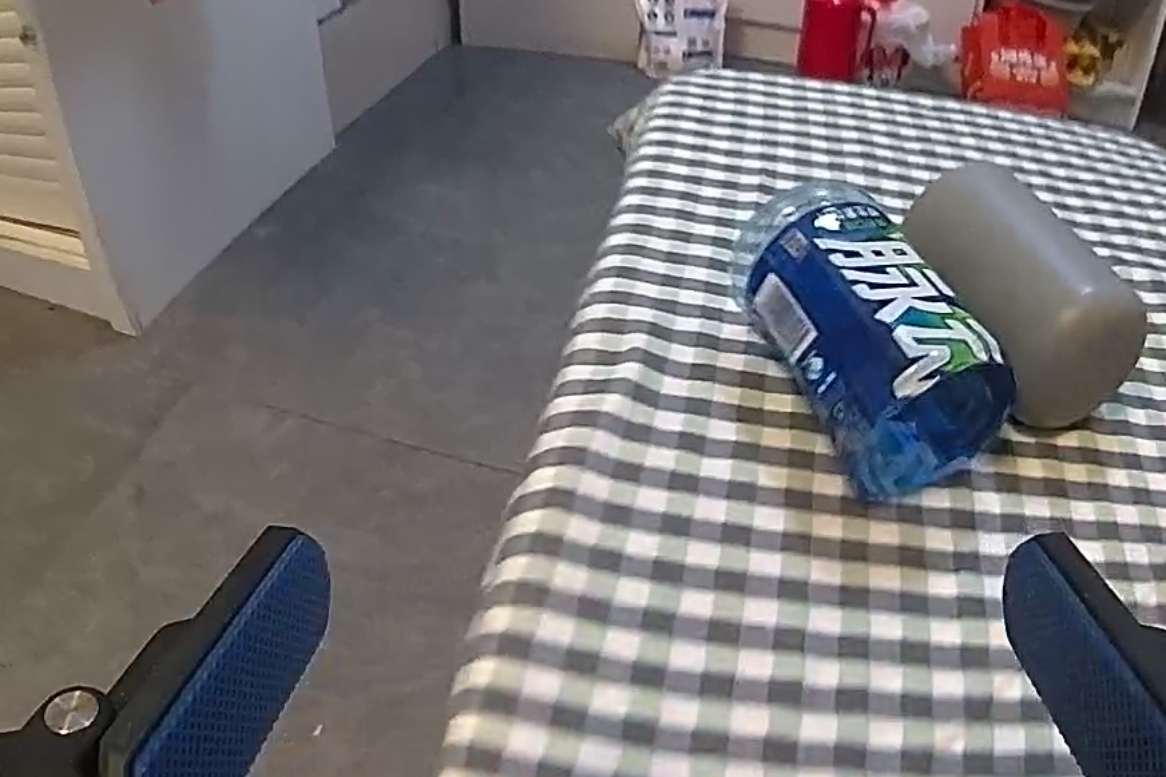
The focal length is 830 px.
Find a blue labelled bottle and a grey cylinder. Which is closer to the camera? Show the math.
Blue labelled bottle: at (905, 380), depth: about 24.5 cm
Grey cylinder: at (1069, 320), depth: about 27.8 cm
Comparison: 24.5 < 27.8
Closer to the camera: blue labelled bottle
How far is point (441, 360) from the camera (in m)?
1.08
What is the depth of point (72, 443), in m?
0.89
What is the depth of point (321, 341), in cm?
109.3
